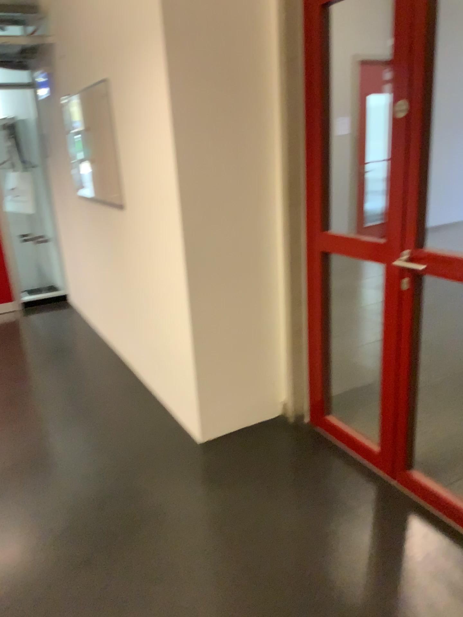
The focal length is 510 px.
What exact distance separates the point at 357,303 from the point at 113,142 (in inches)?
65.9

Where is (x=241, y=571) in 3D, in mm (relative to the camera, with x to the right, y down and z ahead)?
(40, 1018, 1923)

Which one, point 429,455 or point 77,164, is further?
point 77,164

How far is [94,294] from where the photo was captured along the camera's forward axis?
12.6 feet

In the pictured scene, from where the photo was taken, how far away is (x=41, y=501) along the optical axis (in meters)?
2.38

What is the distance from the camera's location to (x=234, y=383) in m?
2.78

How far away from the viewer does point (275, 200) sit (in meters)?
2.58

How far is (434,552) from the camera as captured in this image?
1.95 m

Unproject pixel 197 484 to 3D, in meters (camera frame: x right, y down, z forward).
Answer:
(-0.16, 0.87, 2.44)

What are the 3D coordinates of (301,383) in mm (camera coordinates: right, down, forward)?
(382, 439, 2744)

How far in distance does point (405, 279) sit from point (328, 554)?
111 centimetres

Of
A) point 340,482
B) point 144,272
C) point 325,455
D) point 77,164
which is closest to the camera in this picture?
point 340,482

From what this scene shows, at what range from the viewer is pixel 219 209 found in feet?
8.13

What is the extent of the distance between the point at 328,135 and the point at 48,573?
2.40 meters

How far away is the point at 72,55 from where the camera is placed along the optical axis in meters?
3.20

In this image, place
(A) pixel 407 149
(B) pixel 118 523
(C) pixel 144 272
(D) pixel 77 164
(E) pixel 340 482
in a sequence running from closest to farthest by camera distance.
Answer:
(A) pixel 407 149
(B) pixel 118 523
(E) pixel 340 482
(C) pixel 144 272
(D) pixel 77 164

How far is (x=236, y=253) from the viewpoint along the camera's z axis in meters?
2.58

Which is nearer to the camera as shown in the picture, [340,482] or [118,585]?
[118,585]

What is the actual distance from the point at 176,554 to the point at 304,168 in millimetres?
1744

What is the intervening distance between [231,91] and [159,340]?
1325 millimetres

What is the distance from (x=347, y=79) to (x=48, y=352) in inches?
120

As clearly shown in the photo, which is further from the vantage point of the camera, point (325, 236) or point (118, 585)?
point (325, 236)

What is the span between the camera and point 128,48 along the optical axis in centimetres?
236
